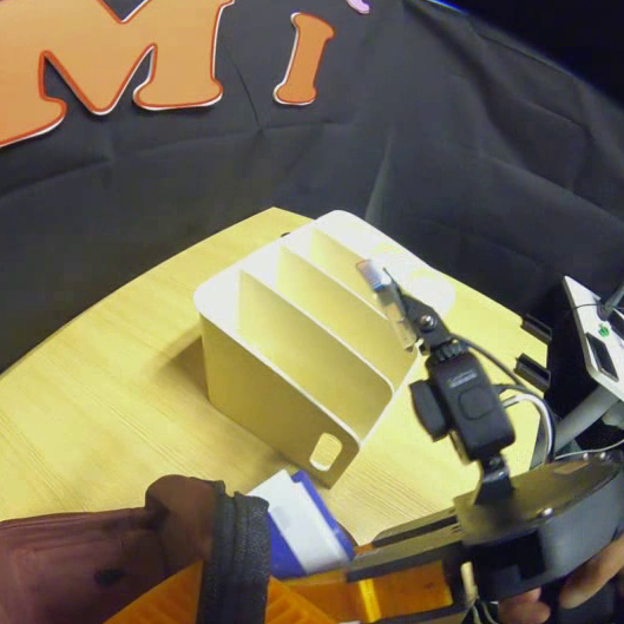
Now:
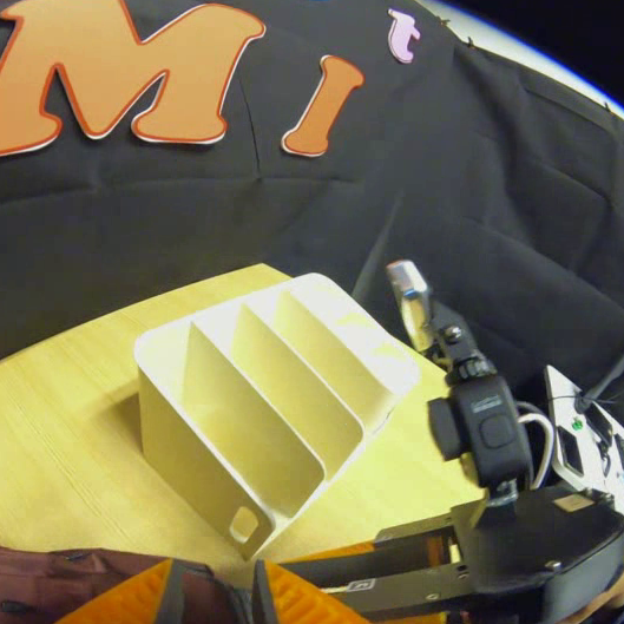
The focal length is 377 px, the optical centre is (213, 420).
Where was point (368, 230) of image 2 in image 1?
[368, 164]
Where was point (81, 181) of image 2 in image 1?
[96, 155]
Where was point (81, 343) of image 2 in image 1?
[120, 310]
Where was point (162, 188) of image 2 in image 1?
[171, 150]
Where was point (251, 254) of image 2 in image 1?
[261, 200]
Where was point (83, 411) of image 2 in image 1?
[140, 372]
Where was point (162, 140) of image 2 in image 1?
[165, 108]
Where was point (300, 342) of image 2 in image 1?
[337, 277]
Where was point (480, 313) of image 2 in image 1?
[494, 231]
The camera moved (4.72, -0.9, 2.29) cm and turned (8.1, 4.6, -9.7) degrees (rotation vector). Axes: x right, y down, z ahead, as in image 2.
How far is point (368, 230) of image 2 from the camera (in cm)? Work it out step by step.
Same point in image 1: (368, 164)
Lens distortion: too large to triangulate
Depth by eye ≈ 82.9 cm
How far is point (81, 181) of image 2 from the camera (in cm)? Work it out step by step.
Same point in image 1: (96, 155)
Lens distortion: too large to triangulate
Depth by eye ≈ 35.1 cm
